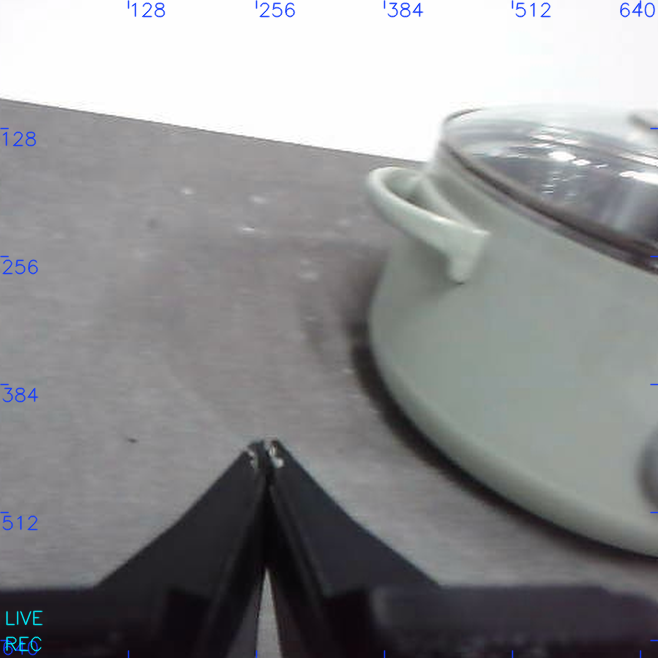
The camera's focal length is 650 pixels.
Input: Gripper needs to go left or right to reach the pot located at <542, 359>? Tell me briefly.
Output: Should be right.
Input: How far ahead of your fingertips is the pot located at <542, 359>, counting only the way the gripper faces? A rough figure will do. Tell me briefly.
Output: 127 mm ahead.
